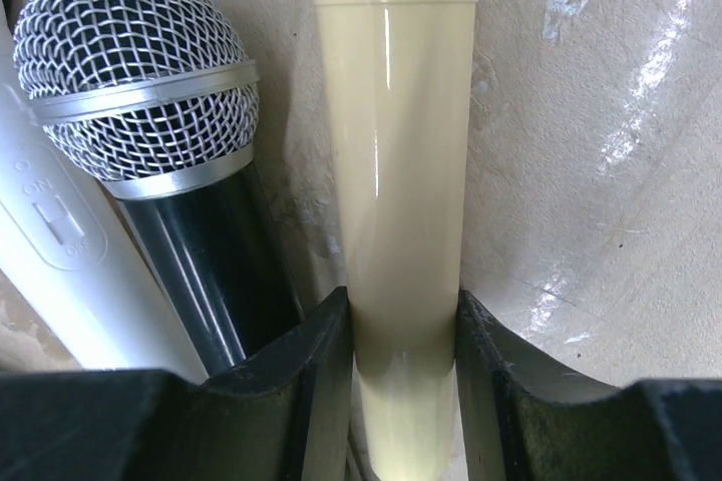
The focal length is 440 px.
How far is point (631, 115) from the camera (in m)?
0.12
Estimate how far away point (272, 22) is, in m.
0.12
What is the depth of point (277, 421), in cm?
7.2
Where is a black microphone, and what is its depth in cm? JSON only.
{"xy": [137, 72], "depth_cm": 8.5}
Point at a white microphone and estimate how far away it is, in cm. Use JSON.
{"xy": [52, 235], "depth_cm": 12.4}
